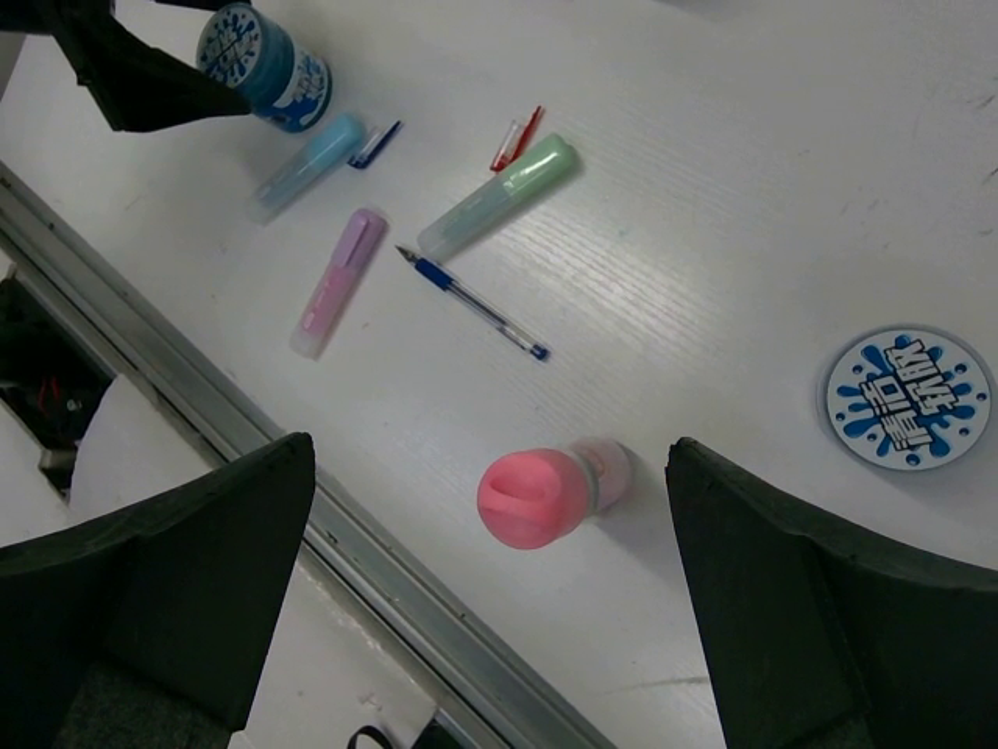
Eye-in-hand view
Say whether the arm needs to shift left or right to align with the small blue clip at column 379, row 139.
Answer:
Left
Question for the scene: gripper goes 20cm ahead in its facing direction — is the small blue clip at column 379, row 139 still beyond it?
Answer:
Yes
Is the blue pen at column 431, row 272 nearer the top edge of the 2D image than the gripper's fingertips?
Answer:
Yes
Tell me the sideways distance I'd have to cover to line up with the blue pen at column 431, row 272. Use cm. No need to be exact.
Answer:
Left 5cm
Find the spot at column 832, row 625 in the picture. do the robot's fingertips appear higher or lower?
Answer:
Higher
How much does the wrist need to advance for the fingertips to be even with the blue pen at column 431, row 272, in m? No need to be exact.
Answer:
About 0.24m
